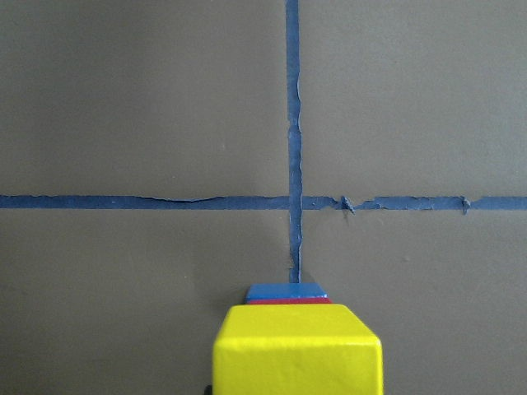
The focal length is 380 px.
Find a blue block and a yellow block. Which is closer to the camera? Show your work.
Blue block: pixel (293, 290), depth ≈ 25.3 cm
Yellow block: pixel (273, 349), depth ≈ 12.7 cm
Depths: 12.7 < 25.3
Closer to the camera: yellow block
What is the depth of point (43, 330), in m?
0.277
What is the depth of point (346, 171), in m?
0.284
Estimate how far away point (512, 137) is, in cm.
28.6
